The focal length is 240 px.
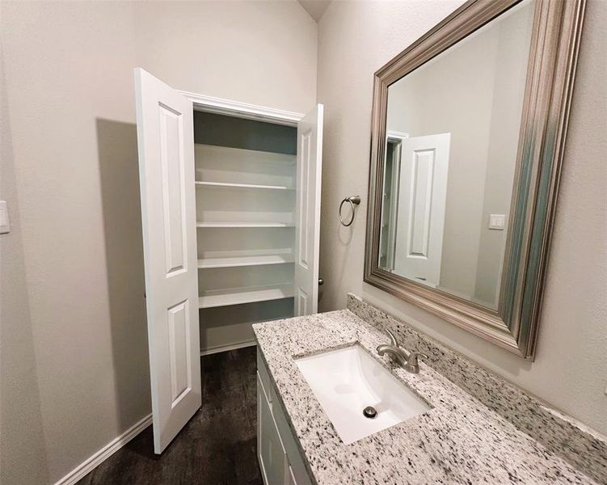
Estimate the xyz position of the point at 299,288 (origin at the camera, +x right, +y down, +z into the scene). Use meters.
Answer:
(-0.03, 0.34, 1.78)

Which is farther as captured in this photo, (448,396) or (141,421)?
(141,421)

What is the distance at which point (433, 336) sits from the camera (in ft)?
2.95

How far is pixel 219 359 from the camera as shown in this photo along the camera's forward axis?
229 cm

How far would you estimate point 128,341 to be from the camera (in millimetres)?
1437

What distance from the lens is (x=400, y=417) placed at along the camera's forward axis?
818mm

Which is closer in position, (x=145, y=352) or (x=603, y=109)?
(x=603, y=109)

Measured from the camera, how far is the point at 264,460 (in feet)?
3.60

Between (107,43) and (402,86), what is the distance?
4.99 ft

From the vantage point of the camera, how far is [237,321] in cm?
244

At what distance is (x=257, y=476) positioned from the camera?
1.28 m

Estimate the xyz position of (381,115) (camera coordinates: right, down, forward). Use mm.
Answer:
(371, -602, 1127)

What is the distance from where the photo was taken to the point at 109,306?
1330 mm

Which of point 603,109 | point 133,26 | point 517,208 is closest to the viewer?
point 603,109

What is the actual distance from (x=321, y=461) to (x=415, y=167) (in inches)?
40.2

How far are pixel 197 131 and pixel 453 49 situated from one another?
1958 millimetres

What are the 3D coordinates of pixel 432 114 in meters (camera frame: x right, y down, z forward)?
(0.49, -0.49, 0.91)

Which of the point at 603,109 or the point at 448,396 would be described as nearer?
the point at 603,109

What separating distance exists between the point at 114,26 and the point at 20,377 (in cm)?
175

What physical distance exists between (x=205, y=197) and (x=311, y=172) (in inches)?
44.0

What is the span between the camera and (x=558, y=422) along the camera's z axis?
0.56 metres

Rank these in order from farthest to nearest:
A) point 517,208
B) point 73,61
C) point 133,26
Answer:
point 133,26
point 73,61
point 517,208

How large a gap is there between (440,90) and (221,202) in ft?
6.05
